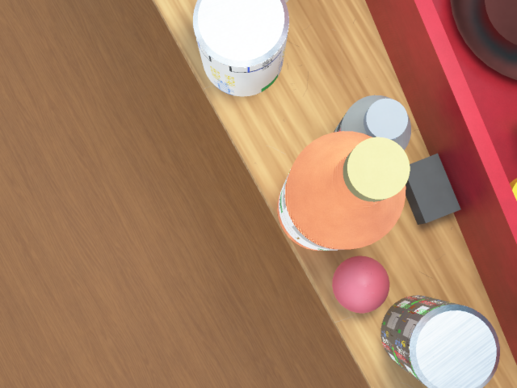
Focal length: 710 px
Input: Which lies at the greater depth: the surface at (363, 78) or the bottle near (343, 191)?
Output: the surface at (363, 78)
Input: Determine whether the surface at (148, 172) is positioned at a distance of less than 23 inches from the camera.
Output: nope
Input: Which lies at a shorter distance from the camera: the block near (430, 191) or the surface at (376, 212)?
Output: the surface at (376, 212)
